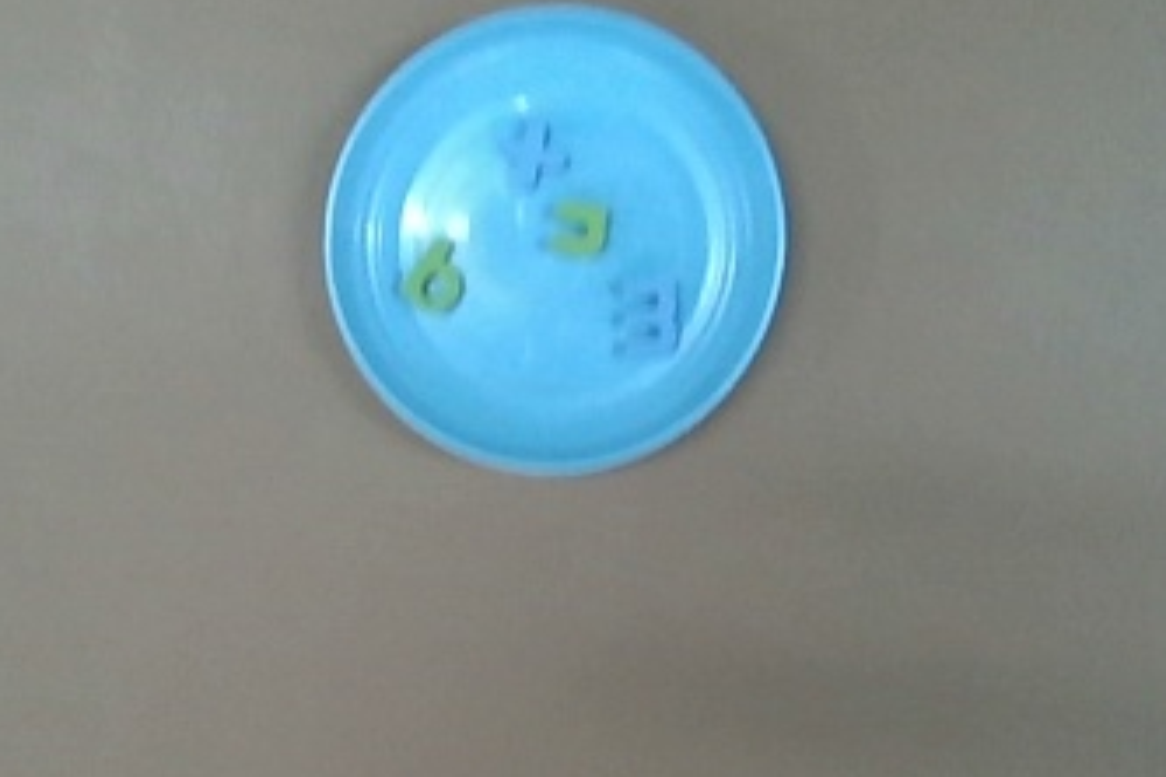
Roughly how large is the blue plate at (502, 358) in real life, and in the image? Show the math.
True span ≈ 20.3 cm
Opposite edges: (554, 5), (554, 474)
Span in pixels = 474 - 5 = 469 px
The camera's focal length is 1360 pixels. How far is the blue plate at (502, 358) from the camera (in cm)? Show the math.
Distance = focal length * true span / span in pixels = 1360 * 20.3 / 469 = 58.9 cm
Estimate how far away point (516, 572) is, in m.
0.635
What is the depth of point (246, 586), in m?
0.643
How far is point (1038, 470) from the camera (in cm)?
61.5
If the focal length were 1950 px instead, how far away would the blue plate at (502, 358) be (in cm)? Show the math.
Distance = focal length * true span / span in pixels = 1950 * 20.3 / 469 = 84.4 cm
